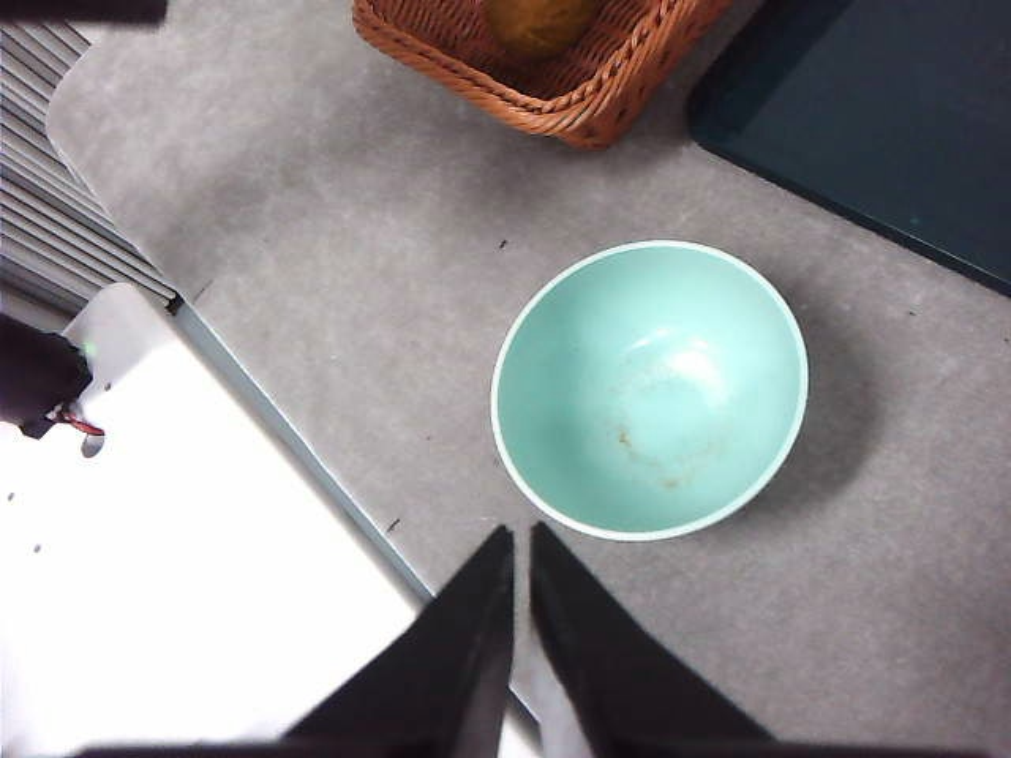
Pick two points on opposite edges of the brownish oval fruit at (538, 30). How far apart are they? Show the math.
True size ≈ 5.3 cm
Edges: (490, 30), (586, 30)
Size in the image = 586 - 490 = 96 px
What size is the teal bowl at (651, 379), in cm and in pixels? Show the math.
True size ≈ 12.0 cm
Edges: (492, 390), (806, 390)
Size in the image = 806 - 492 = 314 px
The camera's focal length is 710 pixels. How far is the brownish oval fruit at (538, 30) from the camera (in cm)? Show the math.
Distance from the camera = focal length · true size / size in the image = 710 · 5.3 / 96 = 39.2 cm
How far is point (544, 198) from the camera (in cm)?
38.6
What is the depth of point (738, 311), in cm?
28.7
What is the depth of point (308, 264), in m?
0.437
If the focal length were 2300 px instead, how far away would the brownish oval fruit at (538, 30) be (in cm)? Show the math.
Distance from the camera = focal length · true size / size in the image = 2300 · 5.3 / 96 = 127.0 cm
